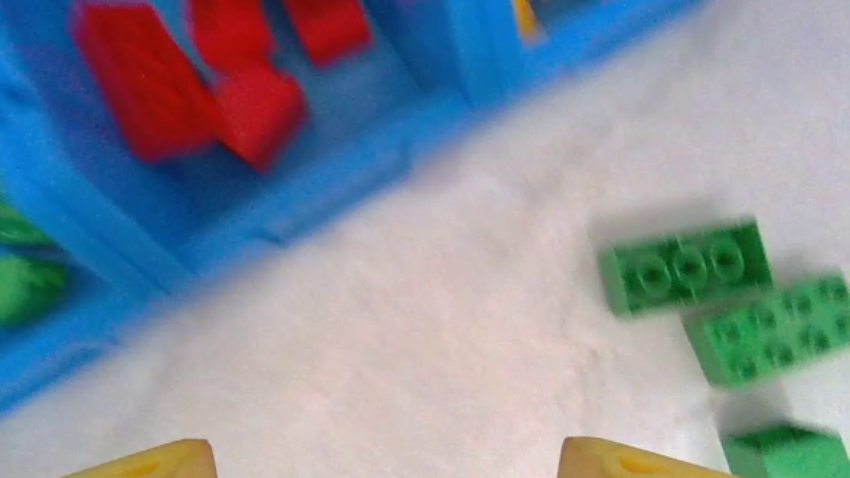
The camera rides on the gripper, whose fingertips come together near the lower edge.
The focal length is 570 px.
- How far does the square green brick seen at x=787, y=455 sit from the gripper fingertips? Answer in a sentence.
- The fingertips are 20.9 cm from the square green brick seen at x=787, y=455.
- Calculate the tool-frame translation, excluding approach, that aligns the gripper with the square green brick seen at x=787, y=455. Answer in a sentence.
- The alignment correction needed for the square green brick seen at x=787, y=455 in gripper coordinates is 16.0 cm right and 9.5 cm down.
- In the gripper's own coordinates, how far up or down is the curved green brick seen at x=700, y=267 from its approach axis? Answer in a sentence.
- The up/down offset of the curved green brick seen at x=700, y=267 from the tool axis, in the gripper frame, is 3.9 cm down.
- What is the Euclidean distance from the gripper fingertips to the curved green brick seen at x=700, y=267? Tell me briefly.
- Estimated at 20.6 cm.
